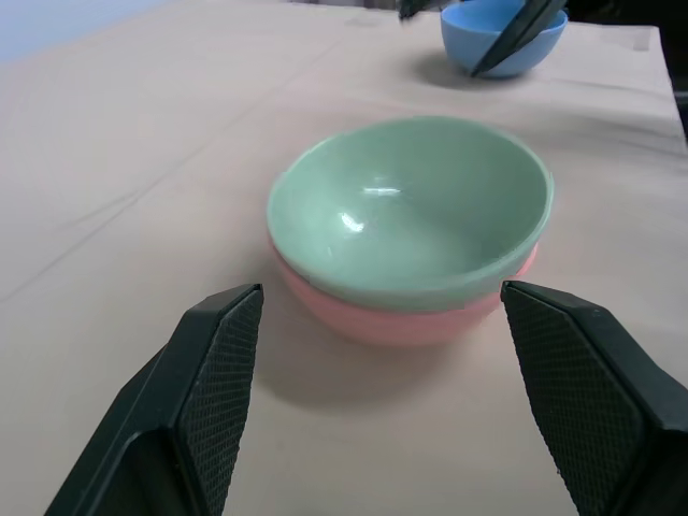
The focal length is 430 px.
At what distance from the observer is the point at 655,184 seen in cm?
30.2

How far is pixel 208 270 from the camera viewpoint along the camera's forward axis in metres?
0.25

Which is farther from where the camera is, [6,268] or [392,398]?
[6,268]

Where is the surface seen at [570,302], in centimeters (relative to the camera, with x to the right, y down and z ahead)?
(4.4, 0.8, 8.1)

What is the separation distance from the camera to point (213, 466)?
0.07 metres

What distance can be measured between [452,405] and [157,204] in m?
0.24

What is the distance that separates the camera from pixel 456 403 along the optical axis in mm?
183

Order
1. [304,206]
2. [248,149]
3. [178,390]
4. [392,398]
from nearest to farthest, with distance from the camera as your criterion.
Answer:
[178,390] → [392,398] → [304,206] → [248,149]

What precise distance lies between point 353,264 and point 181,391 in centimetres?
18.1

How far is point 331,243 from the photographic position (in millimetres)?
243

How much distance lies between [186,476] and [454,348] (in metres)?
0.16

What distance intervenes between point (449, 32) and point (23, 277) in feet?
1.43

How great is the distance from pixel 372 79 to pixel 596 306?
0.42 meters

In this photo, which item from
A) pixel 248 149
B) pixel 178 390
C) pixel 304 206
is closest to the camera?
pixel 178 390

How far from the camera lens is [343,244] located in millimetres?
247

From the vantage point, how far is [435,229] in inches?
9.89

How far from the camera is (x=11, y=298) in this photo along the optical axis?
0.24 metres

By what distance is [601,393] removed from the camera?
0.06 meters

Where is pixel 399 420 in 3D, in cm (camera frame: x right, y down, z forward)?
(2.4, 6.9, 18.0)

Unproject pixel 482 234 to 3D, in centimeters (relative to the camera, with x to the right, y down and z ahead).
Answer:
(7.7, -1.4, 23.5)

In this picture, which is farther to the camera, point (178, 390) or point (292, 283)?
point (292, 283)

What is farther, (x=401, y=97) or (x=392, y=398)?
(x=401, y=97)

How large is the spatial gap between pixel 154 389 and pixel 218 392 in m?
0.01
